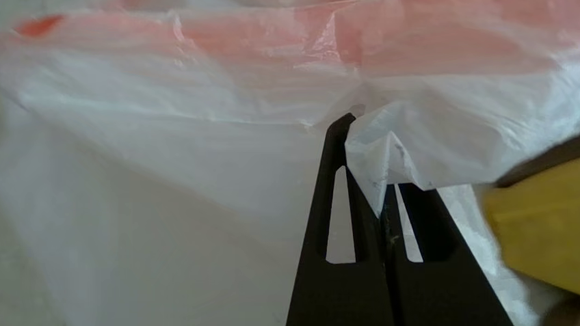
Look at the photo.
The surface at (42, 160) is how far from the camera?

roughly 29.9 inches

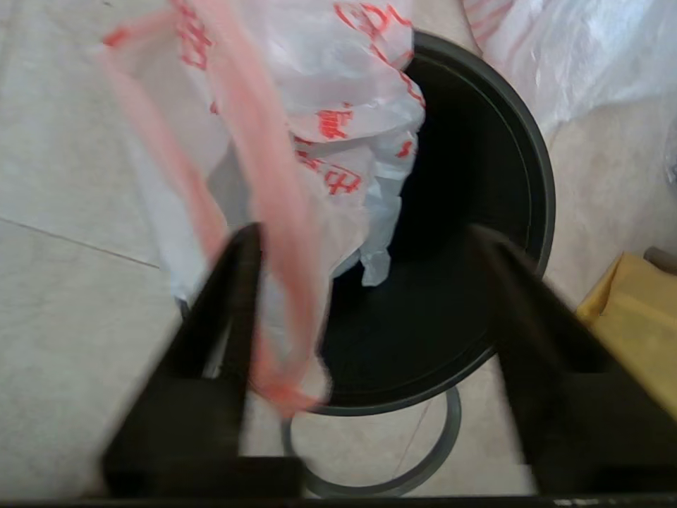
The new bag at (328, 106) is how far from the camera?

roughly 9.9 inches

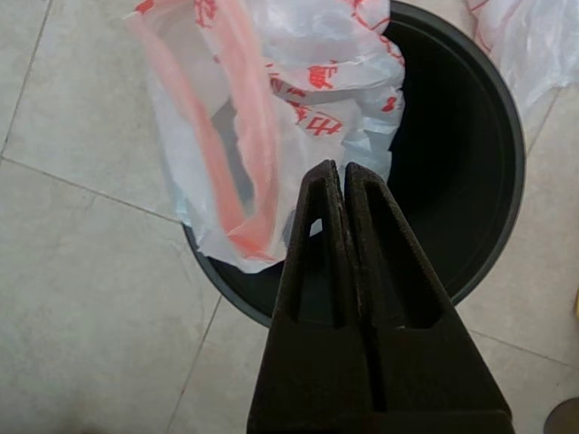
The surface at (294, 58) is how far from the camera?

roughly 12.0 inches

